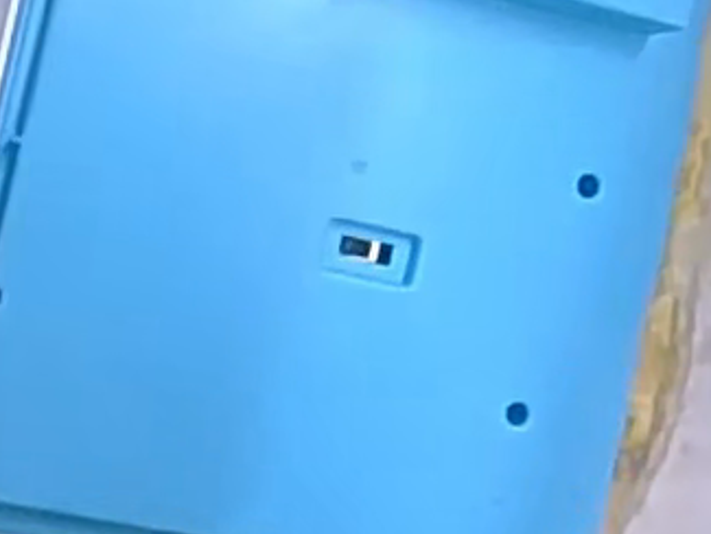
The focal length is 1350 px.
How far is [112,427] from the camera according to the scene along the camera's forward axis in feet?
0.792

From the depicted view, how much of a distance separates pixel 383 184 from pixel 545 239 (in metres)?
0.033

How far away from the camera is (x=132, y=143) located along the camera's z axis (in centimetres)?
23.4

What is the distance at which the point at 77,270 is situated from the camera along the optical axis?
23.5cm

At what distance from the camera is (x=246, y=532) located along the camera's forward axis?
251 millimetres

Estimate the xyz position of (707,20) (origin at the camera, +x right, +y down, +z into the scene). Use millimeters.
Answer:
(71, -50, 270)

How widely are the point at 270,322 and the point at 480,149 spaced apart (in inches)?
1.96

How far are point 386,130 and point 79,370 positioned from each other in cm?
6.9

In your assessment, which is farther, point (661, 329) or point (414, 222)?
point (661, 329)

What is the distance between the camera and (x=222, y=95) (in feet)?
0.776

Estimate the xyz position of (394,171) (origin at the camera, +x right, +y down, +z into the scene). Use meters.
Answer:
(0.007, -0.018, 0.246)

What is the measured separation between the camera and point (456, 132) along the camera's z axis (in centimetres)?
24.7

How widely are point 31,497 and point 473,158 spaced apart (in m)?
0.100

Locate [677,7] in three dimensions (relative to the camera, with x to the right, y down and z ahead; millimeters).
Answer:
(57, -46, 237)

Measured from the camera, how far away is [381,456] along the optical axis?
253 millimetres

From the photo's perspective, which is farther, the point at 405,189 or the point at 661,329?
the point at 661,329

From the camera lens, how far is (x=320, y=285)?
0.246 m

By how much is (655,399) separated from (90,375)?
11.6 centimetres

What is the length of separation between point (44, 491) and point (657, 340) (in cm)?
12.5

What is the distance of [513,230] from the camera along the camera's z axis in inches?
9.90
